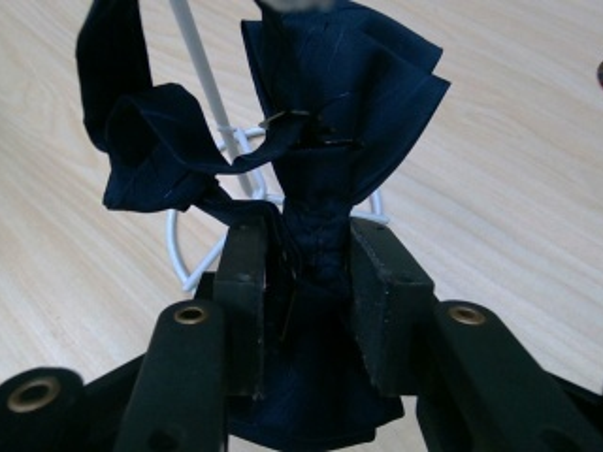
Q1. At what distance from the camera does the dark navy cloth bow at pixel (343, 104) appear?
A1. ~0.094 m

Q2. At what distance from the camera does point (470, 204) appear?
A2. ~0.254 m

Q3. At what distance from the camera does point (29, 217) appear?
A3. ~0.276 m

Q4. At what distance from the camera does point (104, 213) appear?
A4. ~0.272 m

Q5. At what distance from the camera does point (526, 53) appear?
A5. ~0.297 m

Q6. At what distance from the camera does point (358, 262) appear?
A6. ~0.091 m

